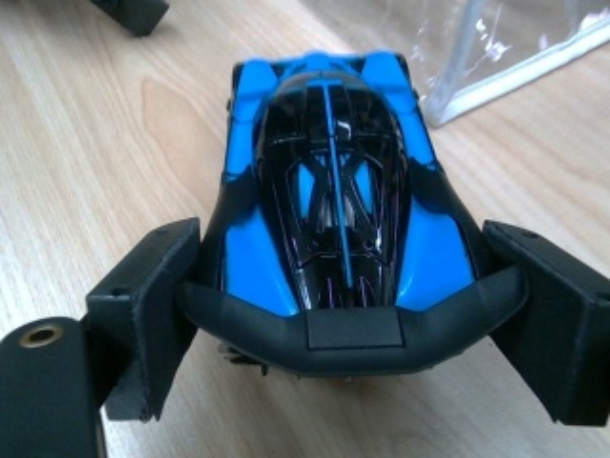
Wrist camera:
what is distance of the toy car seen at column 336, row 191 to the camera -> 8.8cm
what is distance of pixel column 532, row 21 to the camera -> 23.8cm
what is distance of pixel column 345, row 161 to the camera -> 9.1cm
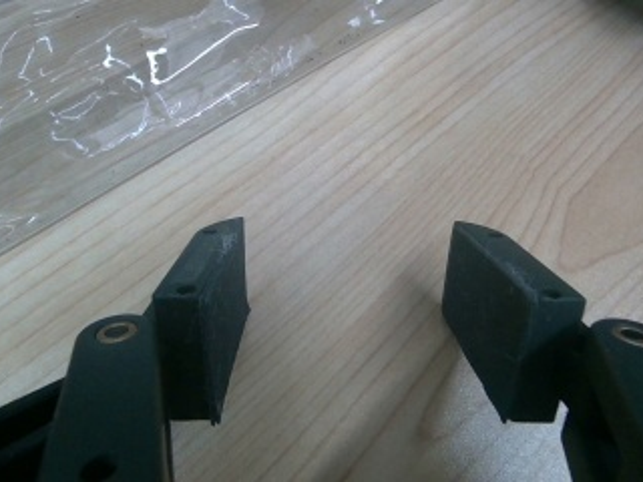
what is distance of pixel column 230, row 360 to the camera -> 8.4cm
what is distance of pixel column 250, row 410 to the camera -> 9.8cm
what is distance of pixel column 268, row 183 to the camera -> 12.8cm
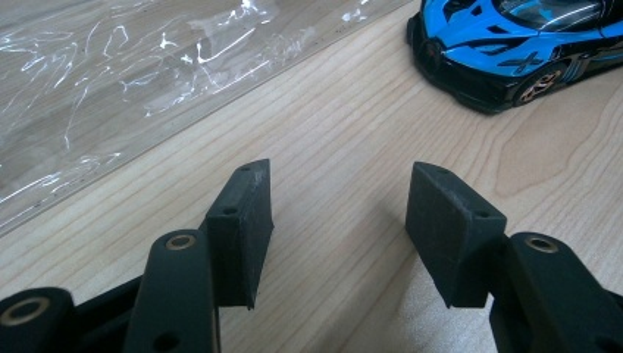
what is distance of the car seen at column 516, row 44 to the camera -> 12.8cm
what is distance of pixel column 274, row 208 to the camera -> 11.4cm
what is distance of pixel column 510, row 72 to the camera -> 12.5cm
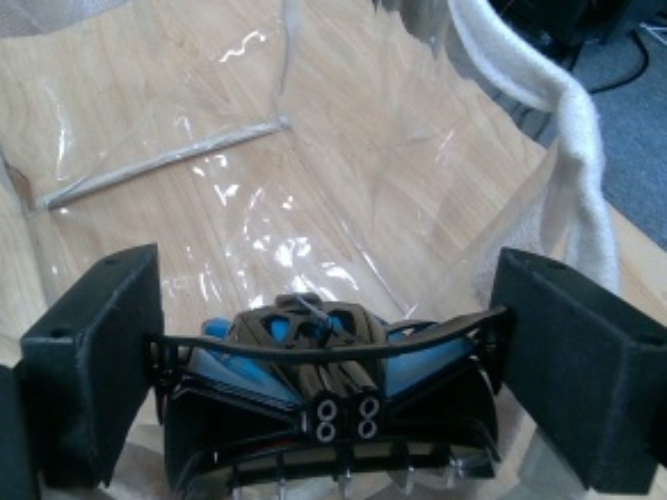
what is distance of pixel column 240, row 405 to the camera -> 8.3cm
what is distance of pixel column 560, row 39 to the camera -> 159.4cm
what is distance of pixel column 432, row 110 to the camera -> 41.8cm
